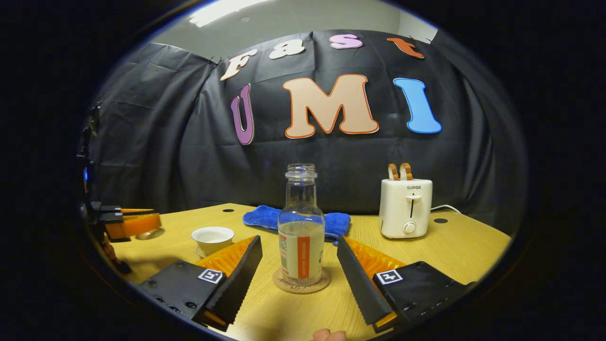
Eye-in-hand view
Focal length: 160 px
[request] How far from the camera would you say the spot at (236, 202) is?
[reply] Its depth is about 80.2 cm.
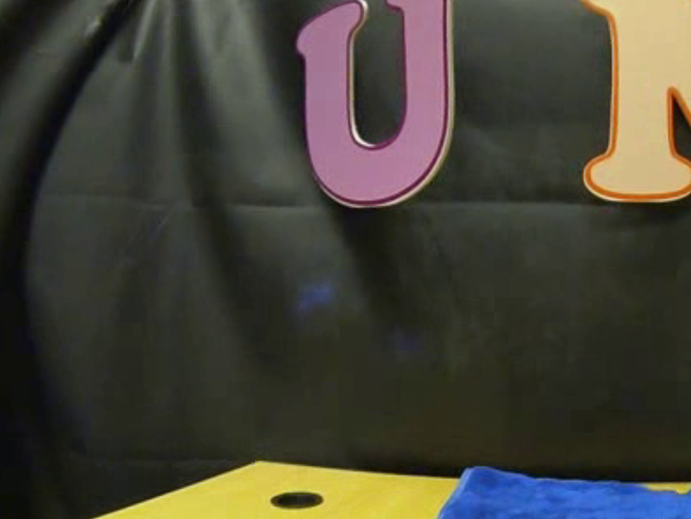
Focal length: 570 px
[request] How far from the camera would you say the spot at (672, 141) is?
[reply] Its depth is about 47.9 cm.
